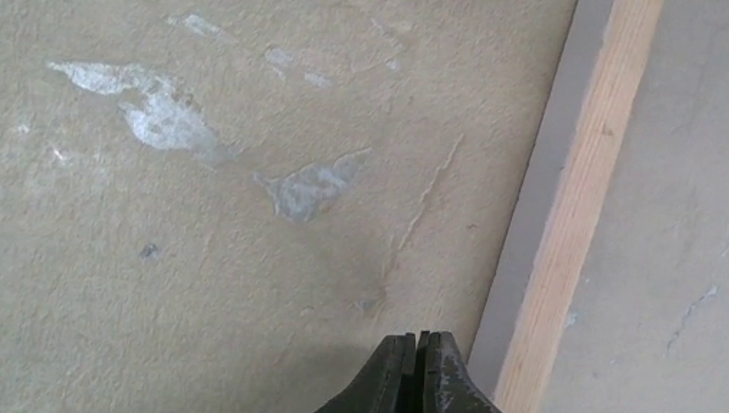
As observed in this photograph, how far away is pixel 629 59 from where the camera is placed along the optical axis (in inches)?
6.24

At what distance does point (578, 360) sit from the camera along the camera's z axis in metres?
0.184

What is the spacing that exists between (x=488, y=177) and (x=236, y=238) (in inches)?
2.76

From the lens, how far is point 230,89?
6.27 inches

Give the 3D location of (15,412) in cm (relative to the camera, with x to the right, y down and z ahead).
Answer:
(-8.0, 4.8, 15.3)

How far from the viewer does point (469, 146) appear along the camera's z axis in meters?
0.173

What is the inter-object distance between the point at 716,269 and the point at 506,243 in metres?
0.081

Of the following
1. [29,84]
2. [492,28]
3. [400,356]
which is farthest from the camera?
[492,28]

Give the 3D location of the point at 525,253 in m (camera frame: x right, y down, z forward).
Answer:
(0.044, 0.013, 0.162)

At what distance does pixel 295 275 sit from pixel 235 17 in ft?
0.214

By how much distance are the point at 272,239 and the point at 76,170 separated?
4.7 cm

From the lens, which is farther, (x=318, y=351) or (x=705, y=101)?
(x=705, y=101)

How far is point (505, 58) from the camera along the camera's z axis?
0.569 ft

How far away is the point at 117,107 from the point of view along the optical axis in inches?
6.08

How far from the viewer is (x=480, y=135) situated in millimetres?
173

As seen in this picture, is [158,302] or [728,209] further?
[728,209]

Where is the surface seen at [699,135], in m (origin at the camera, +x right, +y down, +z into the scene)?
(0.109, -0.023, 0.189)

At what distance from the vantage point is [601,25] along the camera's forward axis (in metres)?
0.161

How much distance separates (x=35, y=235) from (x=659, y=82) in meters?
0.176

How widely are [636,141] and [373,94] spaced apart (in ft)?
0.275

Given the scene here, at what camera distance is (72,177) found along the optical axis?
0.502ft

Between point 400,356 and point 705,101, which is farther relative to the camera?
point 705,101

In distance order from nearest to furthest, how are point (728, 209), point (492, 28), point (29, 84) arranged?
point (29, 84) < point (492, 28) < point (728, 209)
